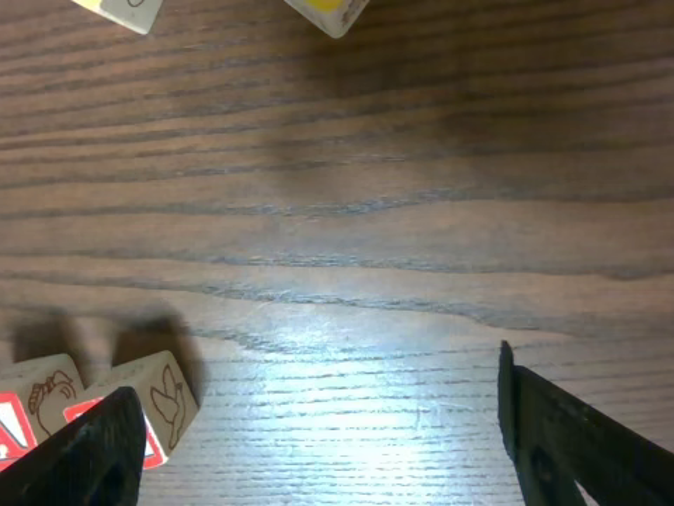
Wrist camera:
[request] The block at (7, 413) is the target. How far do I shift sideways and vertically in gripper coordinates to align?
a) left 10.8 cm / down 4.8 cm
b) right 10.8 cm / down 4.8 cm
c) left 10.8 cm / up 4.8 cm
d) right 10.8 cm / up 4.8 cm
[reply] a
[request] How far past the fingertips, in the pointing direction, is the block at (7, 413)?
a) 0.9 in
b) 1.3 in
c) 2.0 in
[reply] c
